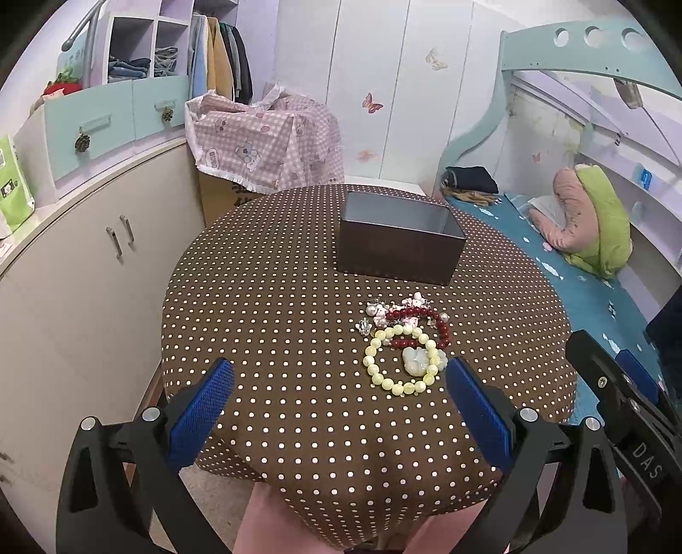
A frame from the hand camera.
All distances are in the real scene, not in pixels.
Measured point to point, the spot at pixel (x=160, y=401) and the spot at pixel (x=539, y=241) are 198 cm apart.
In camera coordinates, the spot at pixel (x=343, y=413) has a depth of 19 cm.
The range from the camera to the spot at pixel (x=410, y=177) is 163 cm.
